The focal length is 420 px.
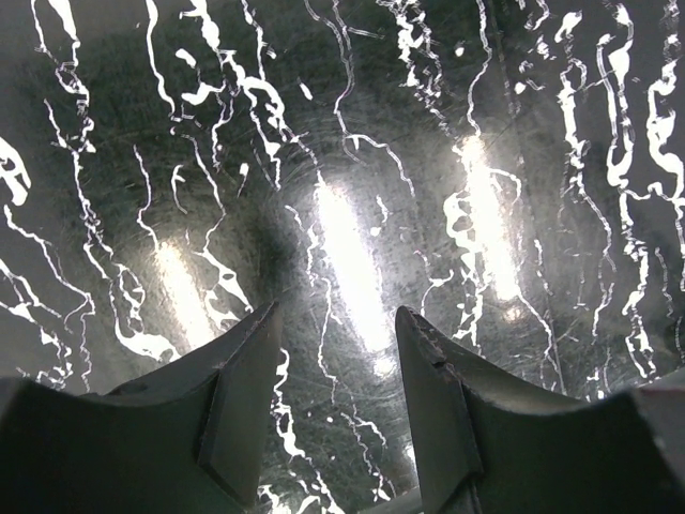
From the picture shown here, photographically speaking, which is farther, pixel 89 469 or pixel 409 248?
pixel 409 248

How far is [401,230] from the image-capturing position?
0.276 m

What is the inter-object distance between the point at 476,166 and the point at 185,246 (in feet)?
0.637

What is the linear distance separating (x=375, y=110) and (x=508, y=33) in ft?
0.341

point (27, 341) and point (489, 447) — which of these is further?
point (27, 341)

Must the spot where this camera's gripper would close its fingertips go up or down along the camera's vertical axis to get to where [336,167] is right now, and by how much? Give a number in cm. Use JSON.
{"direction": "up", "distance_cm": 7.7}

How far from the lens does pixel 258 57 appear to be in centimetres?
24.0

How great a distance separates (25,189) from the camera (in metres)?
0.226

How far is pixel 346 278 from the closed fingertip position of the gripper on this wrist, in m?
0.124

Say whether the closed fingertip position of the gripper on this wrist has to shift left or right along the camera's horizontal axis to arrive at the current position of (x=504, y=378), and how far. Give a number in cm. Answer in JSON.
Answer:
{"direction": "right", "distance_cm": 3.5}

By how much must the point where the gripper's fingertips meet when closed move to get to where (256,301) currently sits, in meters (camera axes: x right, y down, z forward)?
(-0.053, 0.006, 0.114)

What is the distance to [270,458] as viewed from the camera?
28.5cm

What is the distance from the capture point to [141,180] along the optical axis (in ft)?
0.781

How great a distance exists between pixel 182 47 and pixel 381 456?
0.295 metres

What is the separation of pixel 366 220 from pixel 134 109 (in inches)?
5.87

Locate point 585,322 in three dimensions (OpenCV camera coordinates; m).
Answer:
(0.187, 0.048, 0.320)

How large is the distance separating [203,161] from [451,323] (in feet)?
0.641

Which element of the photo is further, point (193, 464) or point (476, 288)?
point (476, 288)

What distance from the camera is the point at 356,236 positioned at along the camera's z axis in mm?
270

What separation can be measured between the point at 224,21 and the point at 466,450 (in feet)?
0.818

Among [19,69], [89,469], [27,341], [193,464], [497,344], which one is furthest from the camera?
[497,344]

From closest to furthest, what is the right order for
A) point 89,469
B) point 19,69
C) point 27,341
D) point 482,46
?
point 89,469, point 19,69, point 27,341, point 482,46

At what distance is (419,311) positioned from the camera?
0.946 ft

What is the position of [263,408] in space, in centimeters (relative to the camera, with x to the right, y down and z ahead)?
(-2.4, 4.4, 12.4)

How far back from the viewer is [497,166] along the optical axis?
0.282m

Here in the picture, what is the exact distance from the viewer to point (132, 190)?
0.238 m

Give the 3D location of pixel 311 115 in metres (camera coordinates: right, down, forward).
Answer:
(-0.019, -0.088, 0.252)
